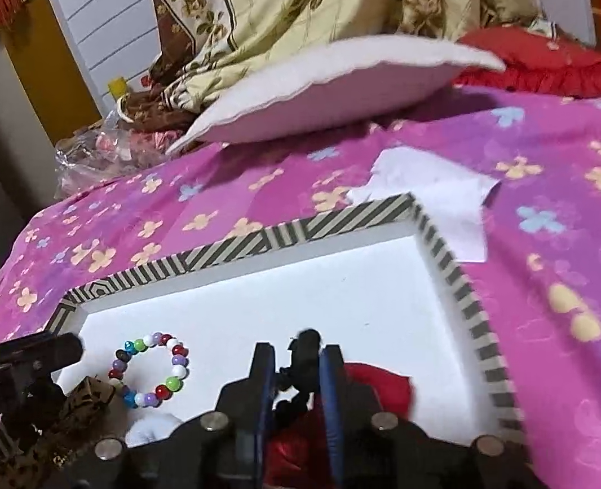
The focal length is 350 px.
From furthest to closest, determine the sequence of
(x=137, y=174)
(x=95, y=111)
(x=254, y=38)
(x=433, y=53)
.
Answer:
1. (x=95, y=111)
2. (x=254, y=38)
3. (x=137, y=174)
4. (x=433, y=53)

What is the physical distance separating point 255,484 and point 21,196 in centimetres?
185.9

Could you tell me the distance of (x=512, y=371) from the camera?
0.470 feet

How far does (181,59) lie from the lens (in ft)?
2.736

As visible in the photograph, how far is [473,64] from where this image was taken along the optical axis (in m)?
0.323

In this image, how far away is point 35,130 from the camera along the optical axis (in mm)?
1137

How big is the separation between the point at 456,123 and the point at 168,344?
1.191 ft

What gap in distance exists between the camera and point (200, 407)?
0.183 metres

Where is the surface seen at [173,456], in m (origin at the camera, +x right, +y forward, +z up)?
(-0.027, 0.061, -0.045)

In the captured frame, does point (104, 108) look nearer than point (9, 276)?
No

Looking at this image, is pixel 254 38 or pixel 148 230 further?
pixel 254 38

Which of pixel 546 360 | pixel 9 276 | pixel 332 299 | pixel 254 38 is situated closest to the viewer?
pixel 546 360

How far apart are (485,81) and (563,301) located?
47.1 cm

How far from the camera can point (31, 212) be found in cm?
134.5

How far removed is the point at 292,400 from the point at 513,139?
339 mm

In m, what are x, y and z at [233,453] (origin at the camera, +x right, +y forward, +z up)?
(-0.015, 0.069, -0.048)

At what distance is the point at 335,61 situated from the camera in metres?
0.373

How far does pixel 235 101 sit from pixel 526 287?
1.232 ft

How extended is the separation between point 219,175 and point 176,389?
1.143ft

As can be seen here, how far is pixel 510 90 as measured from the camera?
425mm

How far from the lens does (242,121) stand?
0.392 m

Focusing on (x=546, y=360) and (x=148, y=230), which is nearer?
(x=546, y=360)

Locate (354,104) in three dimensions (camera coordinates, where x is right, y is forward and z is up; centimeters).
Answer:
(6.8, 40.5, 17.5)
